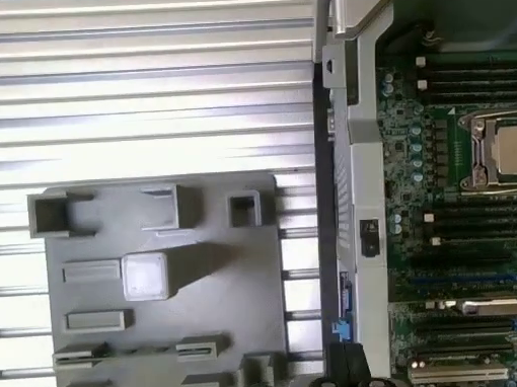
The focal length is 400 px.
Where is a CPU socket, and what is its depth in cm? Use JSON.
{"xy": [515, 142], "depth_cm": 35.2}
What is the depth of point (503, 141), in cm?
35.2
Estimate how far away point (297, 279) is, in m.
0.381
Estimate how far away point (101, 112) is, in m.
0.377
